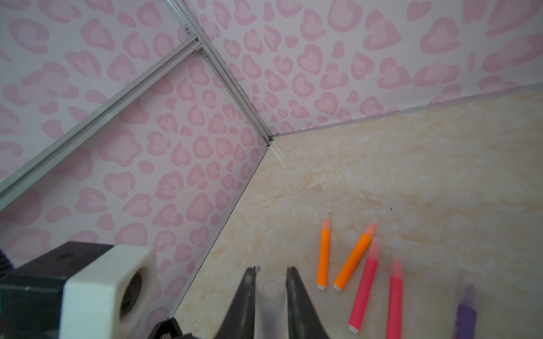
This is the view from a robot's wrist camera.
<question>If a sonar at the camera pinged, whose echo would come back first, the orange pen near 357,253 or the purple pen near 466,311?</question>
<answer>the purple pen</answer>
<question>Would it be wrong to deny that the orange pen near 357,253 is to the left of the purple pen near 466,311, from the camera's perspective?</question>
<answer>yes</answer>
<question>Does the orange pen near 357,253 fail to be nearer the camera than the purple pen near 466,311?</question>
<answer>yes</answer>
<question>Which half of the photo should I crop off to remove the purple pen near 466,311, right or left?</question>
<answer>right</answer>
